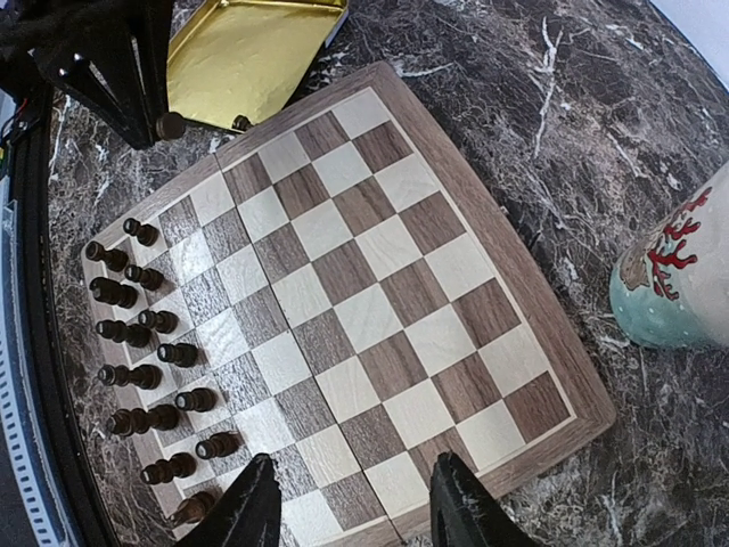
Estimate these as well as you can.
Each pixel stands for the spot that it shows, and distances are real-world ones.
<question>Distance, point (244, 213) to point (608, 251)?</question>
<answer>9.9in</answer>
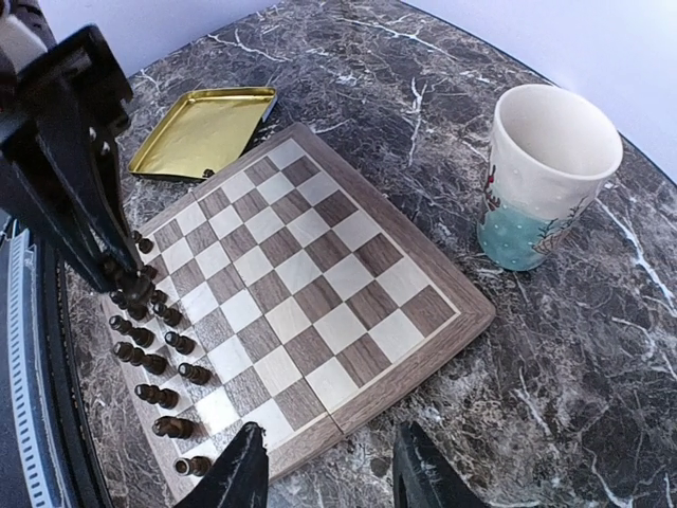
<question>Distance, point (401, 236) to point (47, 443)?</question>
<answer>16.7in</answer>
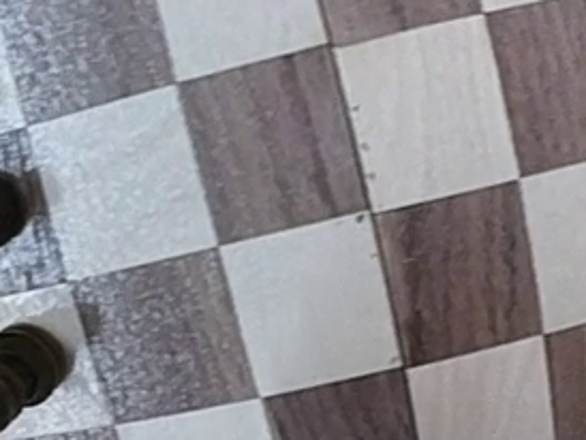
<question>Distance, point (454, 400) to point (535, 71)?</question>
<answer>2.5in</answer>
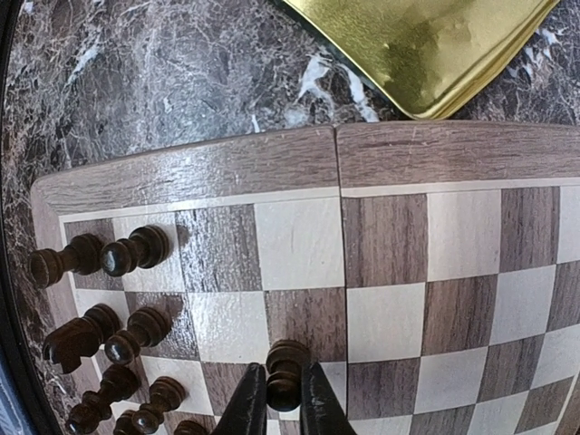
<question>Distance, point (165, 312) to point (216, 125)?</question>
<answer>3.2in</answer>
